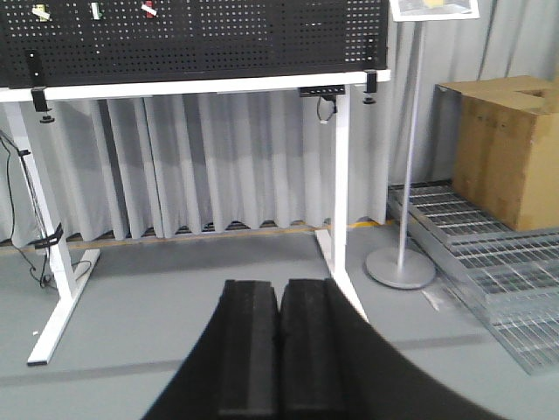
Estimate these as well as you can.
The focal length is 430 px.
At what distance from the camera does the spot at (413, 290) appear?
(A) 1.0 m
(B) 1.7 m

(B)

What depth would a depth sensor at the camera report for the spot at (32, 187)?
(A) 0.3 m
(B) 1.4 m
(C) 0.7 m

(B)

The spot at (326, 339) closer than the spot at (512, 63)?
(A) Yes
(B) No

(A)

